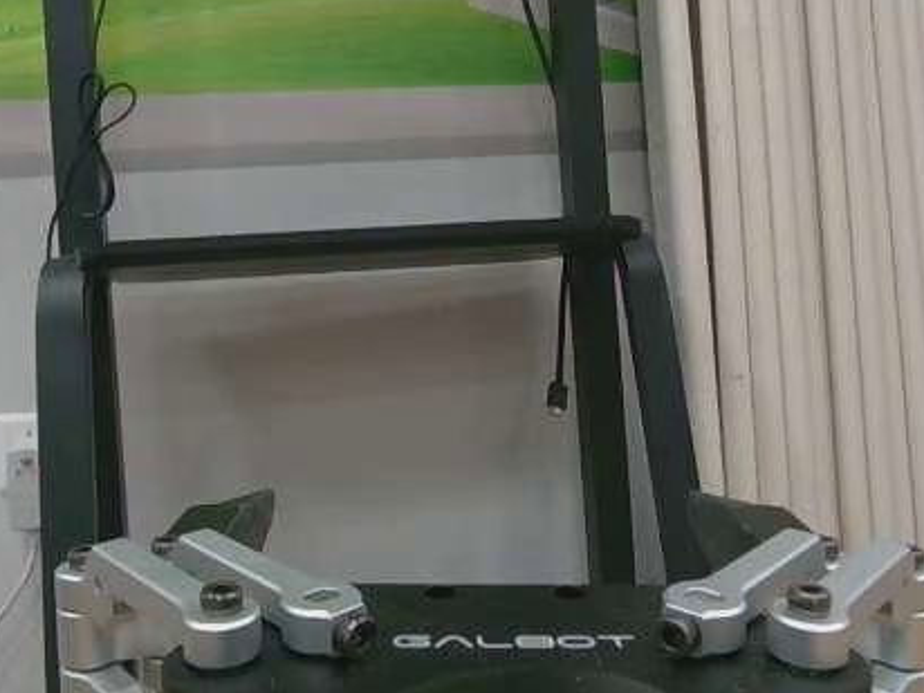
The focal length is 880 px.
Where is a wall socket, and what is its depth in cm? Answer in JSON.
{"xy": [14, 429], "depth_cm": 93.5}
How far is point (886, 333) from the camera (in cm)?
97.6
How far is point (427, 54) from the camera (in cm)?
102.2
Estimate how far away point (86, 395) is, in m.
0.710
